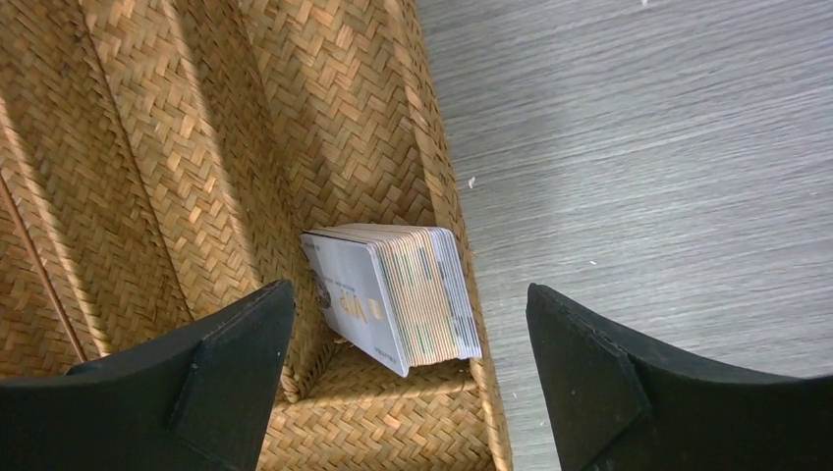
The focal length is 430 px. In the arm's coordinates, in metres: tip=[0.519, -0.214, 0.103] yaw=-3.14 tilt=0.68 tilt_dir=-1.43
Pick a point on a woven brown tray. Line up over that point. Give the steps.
Woven brown tray: at (221, 123)
Going straight down, the gripper lands at: (410, 282)
Offset right in the picture ≈ -0.079 m
Offset up in the picture ≈ 0.059 m
Picture right, in the arm's axes = (cos(yaw), sin(yaw)) = (cos(-3.14), sin(-3.14)) = (-1.000, -0.002)
Picture up, in the arm's axes = (-sin(yaw), cos(yaw)) = (0.002, -1.000)
Move = offset right × picture right + offset up × picture up = -0.079 × (-1.000, -0.002) + 0.059 × (0.002, -1.000) = (0.079, -0.059) m
Goal = tip + move = (0.519, -0.214) + (0.079, -0.059) = (0.598, -0.273) m
Distance to move = √(0.079² + (-0.059)²) = 0.099 m
Already lined up (within 0.02 m)? 0.099 ≥ 0.02, so no
